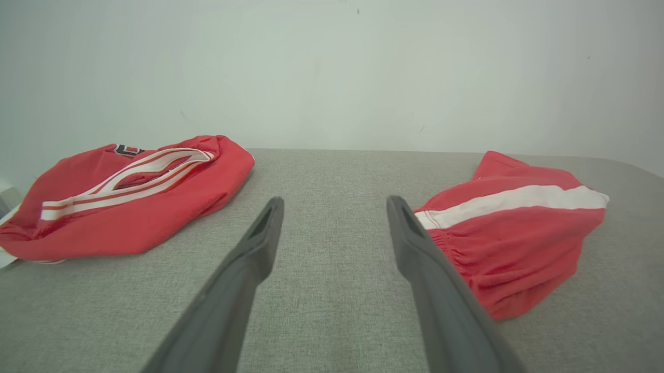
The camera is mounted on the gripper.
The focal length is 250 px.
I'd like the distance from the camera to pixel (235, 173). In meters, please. 0.333 m
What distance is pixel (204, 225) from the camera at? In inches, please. 11.0 in
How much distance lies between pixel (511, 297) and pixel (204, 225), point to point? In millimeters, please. 298 mm
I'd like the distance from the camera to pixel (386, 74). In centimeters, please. 59.3 cm
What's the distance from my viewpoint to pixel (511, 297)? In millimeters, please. 190 mm
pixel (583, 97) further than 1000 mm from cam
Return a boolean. false
